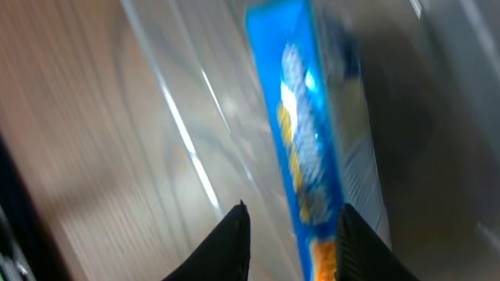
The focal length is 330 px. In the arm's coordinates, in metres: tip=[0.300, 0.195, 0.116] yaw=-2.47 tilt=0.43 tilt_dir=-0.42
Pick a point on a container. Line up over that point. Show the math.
Container: at (495, 156)
Going straight down, the gripper lands at: (332, 153)
Error right in the picture ≈ 0.099 m
Error up in the picture ≈ 0.002 m
Picture right, in the arm's axes = (cos(yaw), sin(yaw)) = (cos(-2.47), sin(-2.47)) = (-0.783, -0.622)
Picture up, in the arm's axes = (-sin(yaw), cos(yaw)) = (0.622, -0.783)
Move = error right × picture right + error up × picture up = 0.099 × (-0.783, -0.622) + 0.002 × (0.622, -0.783) = (-0.076, -0.063) m
Target = tip + move = (0.300, 0.195) + (-0.076, -0.063) = (0.224, 0.132) m
Length of the move = √((-0.076)² + (-0.063)²) = 0.099 m
Lined up already (within 0.02 m)? 0.099 ≥ 0.02, so no
